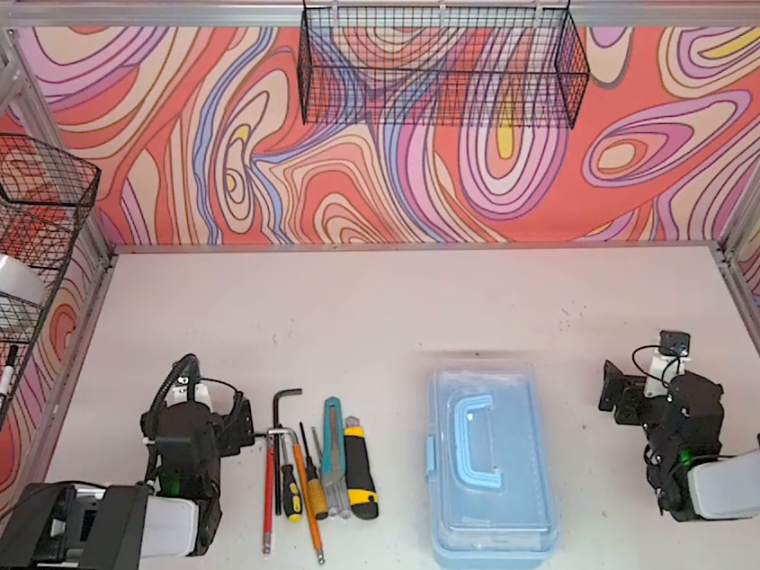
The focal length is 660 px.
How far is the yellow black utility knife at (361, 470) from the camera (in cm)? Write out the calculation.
Edges: (361, 419), (361, 520)
Actual size ~ 14.9 cm
Size in pixels = 520 - 419 = 101 px
Distance from the camera = focal length * actual size / size in pixels = 660 * 14.9 / 101 = 97.4 cm
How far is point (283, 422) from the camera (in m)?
0.996
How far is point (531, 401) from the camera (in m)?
0.941
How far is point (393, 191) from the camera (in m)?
1.194
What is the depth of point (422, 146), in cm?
112.8
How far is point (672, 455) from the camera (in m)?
0.776
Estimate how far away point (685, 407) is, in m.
0.759
